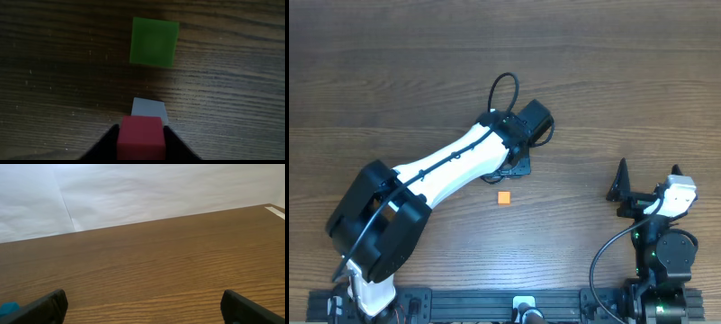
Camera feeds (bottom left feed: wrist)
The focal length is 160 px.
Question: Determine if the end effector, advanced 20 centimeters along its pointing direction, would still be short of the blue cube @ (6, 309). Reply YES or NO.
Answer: NO.

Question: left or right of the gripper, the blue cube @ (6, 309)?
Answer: Left, judging by the image.

